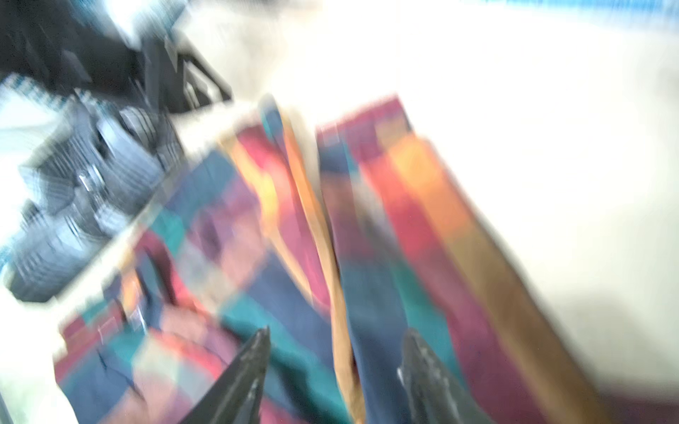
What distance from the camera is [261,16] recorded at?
427 millimetres

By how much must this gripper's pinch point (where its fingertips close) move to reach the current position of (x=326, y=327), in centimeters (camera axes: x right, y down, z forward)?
(-0.7, 5.2, 12.6)

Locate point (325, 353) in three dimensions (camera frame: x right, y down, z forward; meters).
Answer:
(-0.009, 0.121, 0.214)

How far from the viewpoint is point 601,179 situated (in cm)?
20.4

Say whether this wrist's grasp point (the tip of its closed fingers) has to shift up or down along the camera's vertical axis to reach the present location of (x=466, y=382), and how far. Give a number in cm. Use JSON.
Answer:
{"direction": "down", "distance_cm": 6.7}

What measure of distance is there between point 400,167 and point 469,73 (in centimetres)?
13.6

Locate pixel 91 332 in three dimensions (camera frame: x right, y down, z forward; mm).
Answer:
(-289, 137, 282)

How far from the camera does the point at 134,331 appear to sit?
0.845ft

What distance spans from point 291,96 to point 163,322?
30.4 centimetres

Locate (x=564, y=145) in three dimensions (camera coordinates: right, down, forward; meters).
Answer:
(0.213, -0.056, 0.221)

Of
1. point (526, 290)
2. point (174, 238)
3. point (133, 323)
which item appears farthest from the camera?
point (174, 238)

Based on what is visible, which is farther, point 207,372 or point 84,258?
point 84,258

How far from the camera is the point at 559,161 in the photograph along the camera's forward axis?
0.716 feet

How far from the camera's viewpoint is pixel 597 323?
0.580 ft

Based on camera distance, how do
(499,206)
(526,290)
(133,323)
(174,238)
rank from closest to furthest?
(526,290) → (499,206) → (133,323) → (174,238)

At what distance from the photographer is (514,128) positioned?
239 millimetres

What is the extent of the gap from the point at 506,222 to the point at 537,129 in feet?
0.316

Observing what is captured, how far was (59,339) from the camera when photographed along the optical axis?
1.070 feet

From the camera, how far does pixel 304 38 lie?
1.224 ft

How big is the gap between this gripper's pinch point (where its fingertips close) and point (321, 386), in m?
0.146

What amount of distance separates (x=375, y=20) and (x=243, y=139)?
24.7cm

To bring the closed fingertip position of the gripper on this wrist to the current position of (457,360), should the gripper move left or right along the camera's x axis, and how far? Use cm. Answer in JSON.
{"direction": "right", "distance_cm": 9.2}

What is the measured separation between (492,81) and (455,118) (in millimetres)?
57

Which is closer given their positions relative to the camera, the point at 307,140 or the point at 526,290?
the point at 526,290

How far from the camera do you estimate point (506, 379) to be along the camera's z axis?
16.8cm

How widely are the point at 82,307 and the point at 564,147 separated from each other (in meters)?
0.596

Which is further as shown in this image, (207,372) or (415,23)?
(415,23)
